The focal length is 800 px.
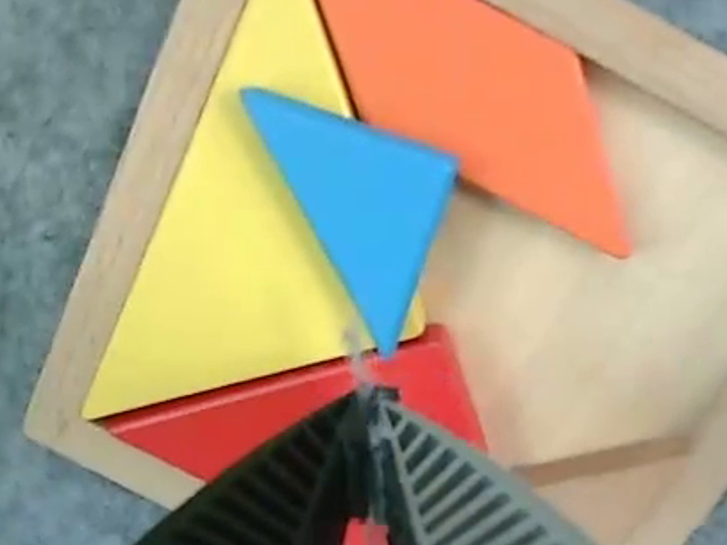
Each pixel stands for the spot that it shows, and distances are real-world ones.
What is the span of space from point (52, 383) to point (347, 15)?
0.300ft

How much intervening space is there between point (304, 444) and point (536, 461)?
6.1 centimetres

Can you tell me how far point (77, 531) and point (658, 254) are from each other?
137 mm

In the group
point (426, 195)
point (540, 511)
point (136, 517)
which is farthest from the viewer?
point (136, 517)

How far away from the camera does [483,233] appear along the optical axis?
0.145 meters

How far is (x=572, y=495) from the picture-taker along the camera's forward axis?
158mm

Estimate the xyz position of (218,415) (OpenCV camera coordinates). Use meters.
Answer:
(-0.028, 0.028, 0.156)

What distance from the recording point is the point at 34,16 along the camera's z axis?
0.486 feet

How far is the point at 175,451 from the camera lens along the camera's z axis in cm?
16.0

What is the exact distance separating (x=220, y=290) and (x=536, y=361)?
60 mm

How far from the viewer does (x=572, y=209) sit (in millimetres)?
134

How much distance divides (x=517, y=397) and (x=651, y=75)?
6.3 centimetres

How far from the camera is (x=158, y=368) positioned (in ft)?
0.510

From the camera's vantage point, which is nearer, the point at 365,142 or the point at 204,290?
the point at 365,142

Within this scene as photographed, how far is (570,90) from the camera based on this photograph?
129mm

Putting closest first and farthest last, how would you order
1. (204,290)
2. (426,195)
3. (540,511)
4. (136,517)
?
1. (540,511)
2. (426,195)
3. (204,290)
4. (136,517)

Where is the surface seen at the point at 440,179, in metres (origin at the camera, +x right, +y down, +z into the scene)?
(0.012, -0.015, 0.126)

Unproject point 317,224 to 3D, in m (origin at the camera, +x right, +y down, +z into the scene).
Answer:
(-0.008, -0.008, 0.132)

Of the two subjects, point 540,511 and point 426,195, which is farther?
point 426,195

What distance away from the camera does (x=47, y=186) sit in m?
0.158

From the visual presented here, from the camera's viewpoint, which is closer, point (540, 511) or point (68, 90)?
point (540, 511)

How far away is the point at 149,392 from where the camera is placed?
0.516 feet
